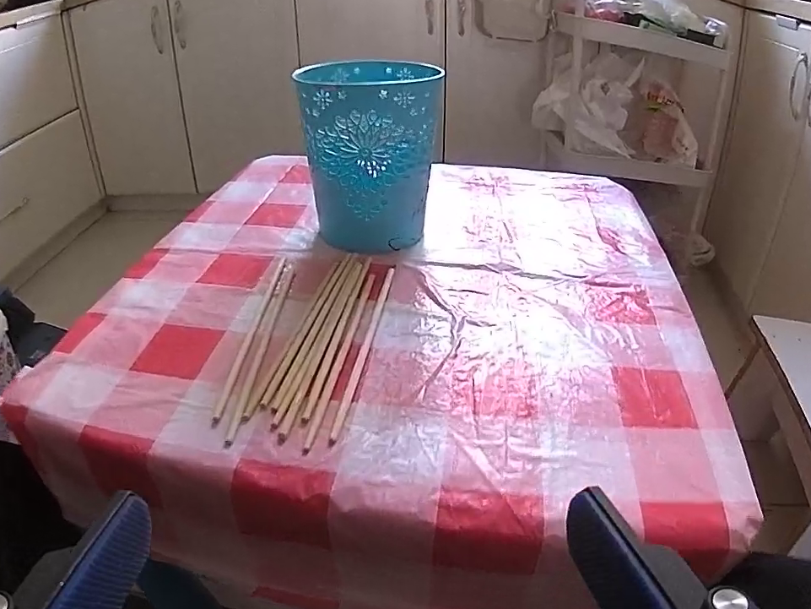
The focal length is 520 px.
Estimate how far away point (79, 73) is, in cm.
129.5
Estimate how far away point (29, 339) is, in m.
1.06
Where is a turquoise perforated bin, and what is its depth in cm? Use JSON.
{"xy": [368, 155], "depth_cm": 40.1}
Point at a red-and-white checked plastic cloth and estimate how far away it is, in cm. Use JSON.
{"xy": [522, 379], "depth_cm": 32.7}
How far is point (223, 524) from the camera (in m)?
0.29
